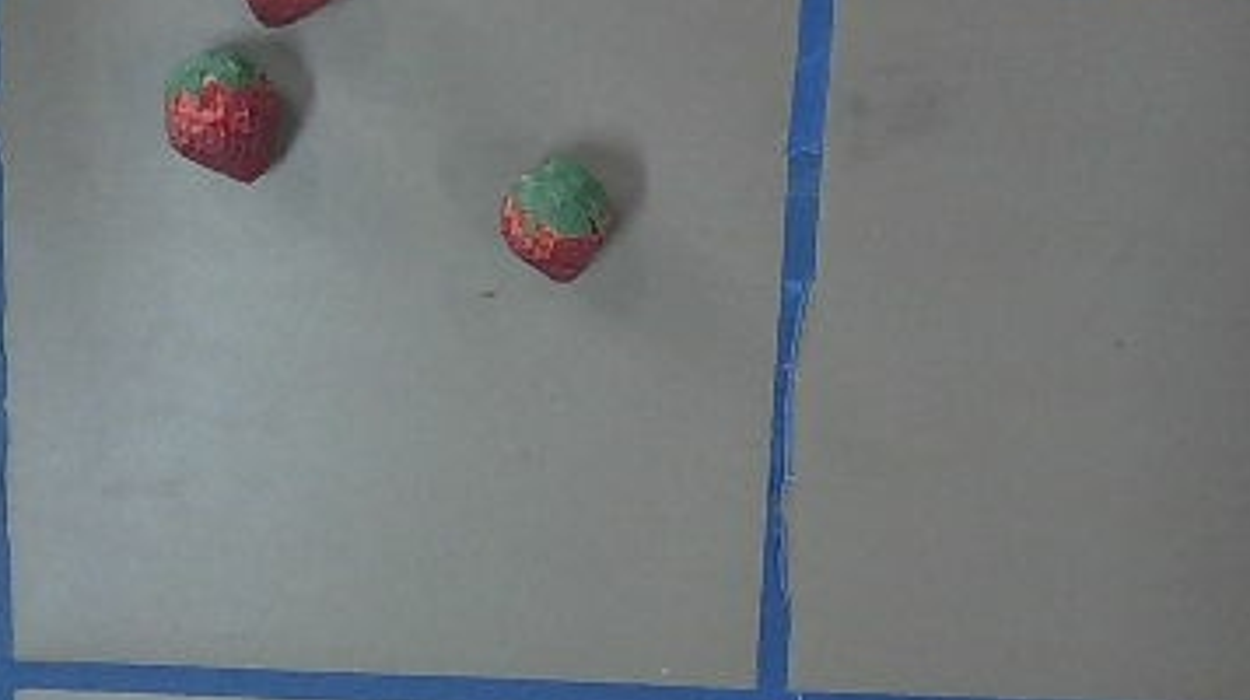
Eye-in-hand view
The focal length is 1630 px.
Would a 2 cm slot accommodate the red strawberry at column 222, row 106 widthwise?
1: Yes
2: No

2: No

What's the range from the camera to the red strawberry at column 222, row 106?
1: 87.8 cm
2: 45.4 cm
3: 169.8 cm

2: 45.4 cm

